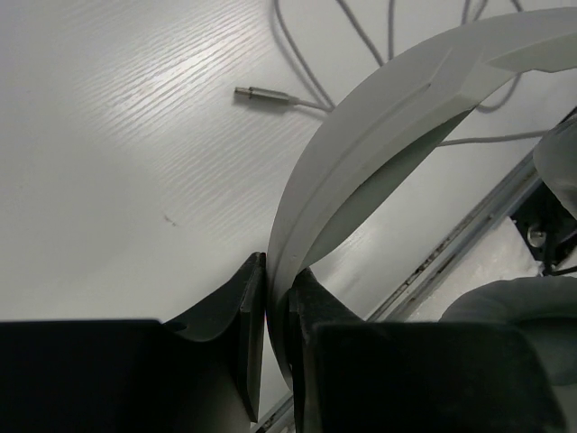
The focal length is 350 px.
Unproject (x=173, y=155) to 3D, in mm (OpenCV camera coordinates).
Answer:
(-95, -53, 283)

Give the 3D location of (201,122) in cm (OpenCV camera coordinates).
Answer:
(-7.4, -8.2, 29.1)

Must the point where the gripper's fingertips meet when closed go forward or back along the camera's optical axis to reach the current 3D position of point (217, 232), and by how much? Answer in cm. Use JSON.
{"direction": "forward", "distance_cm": 14.8}

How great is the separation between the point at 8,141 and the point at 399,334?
0.305 meters

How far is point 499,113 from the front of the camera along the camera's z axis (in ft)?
1.328

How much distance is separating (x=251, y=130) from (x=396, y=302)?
0.730 ft

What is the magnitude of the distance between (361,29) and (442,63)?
0.971 feet

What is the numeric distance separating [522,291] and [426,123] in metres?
0.154

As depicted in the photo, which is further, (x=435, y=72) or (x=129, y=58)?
(x=129, y=58)

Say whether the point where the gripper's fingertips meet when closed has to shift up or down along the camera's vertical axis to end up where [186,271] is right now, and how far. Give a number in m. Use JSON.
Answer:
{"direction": "down", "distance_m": 0.025}

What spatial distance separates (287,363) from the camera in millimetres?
117

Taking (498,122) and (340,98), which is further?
(498,122)

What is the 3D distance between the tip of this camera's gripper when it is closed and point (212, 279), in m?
0.162

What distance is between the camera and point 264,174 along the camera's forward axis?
1.016ft

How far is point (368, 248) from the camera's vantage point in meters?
0.348

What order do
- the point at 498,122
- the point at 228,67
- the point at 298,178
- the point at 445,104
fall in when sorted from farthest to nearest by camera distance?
the point at 498,122 → the point at 228,67 → the point at 298,178 → the point at 445,104

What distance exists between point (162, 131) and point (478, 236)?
34.7 centimetres

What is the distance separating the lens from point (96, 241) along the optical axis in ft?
0.871

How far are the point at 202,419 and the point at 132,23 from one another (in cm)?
30.2

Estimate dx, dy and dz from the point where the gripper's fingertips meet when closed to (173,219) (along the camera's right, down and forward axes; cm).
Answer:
(-8.9, -1.8, 13.5)

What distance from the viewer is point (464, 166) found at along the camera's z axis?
388 mm

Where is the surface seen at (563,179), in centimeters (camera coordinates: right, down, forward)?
(9.8, -1.5, 12.5)

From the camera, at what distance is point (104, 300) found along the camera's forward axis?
268 mm

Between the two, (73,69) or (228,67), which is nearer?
(73,69)

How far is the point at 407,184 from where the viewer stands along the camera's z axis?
362 millimetres

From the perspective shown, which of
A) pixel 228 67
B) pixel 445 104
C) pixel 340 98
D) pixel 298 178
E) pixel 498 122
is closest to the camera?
pixel 445 104

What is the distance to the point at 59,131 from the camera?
256 millimetres
